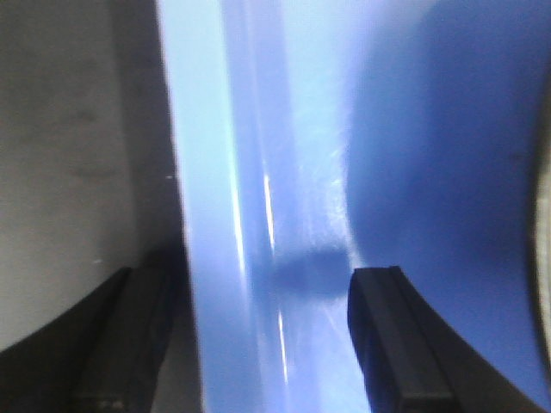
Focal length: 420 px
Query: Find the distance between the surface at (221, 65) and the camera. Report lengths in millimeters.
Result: about 97 millimeters
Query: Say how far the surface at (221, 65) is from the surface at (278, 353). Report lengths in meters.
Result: about 0.085 meters
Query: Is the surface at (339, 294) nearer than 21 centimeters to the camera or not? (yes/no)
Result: yes
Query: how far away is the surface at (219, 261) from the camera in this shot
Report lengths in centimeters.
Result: about 10.2 centimeters
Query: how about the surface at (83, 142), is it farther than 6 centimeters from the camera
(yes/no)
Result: yes
